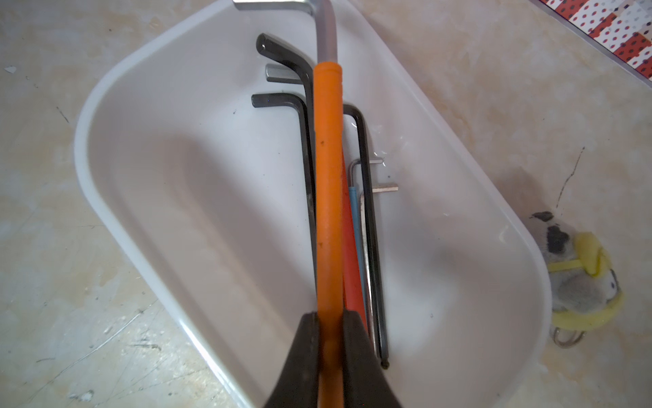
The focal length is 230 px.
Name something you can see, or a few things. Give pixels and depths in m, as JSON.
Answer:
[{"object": "storage box", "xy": [84, 141], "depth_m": 0.110}]

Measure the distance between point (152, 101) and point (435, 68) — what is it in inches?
9.11

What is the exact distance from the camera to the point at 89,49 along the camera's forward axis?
17.9 cm

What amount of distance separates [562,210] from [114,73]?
351mm

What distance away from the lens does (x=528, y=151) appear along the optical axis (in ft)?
0.717

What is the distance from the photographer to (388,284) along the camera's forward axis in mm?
182

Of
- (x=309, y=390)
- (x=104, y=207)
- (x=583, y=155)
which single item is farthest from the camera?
(x=583, y=155)

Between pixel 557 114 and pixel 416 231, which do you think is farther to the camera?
pixel 557 114

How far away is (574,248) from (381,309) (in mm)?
129

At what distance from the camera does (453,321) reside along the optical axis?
0.185 meters

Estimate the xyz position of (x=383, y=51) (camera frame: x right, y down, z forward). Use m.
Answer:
(0.035, -0.086, 0.140)

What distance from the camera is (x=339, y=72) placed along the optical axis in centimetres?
9.3

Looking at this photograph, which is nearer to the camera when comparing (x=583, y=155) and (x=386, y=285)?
(x=386, y=285)

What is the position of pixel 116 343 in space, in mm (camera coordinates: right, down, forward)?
(-144, 91, 156)

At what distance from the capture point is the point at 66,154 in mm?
167

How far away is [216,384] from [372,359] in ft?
0.487

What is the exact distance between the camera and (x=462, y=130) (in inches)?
8.34

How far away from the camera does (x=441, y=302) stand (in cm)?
18.6
